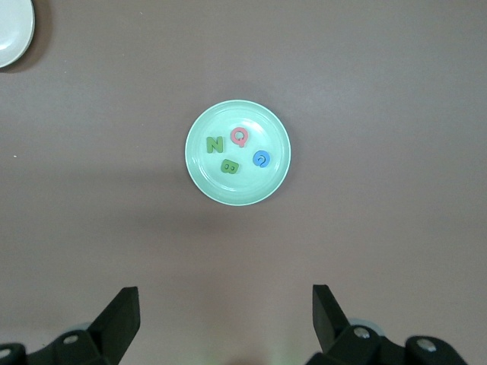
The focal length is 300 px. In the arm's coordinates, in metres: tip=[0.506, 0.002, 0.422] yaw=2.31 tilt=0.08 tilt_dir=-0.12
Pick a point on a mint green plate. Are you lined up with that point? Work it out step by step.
Mint green plate: at (237, 152)
Spot straight below the gripper: (249, 178)
Gap right in the image ≈ -0.023 m
Gap up in the image ≈ 0.051 m
Image right, in the arm's axes = (cos(yaw), sin(yaw)) = (cos(2.31), sin(2.31)) = (-0.674, 0.739)
Image up, in the arm's axes = (-sin(yaw), cos(yaw)) = (-0.739, -0.674)
Move = gap right × image right + gap up × image up = -0.023 × (-0.674, 0.739) + 0.051 × (-0.739, -0.674) = (-0.022, -0.051) m
Goal = tip + move = (0.506, 0.002) + (-0.022, -0.051) = (0.484, -0.049) m
Length of the move = √((-0.022)² + (-0.051)²) = 0.056 m
Lined up (within 0.02 m)? 0.056 ≥ 0.02, so no
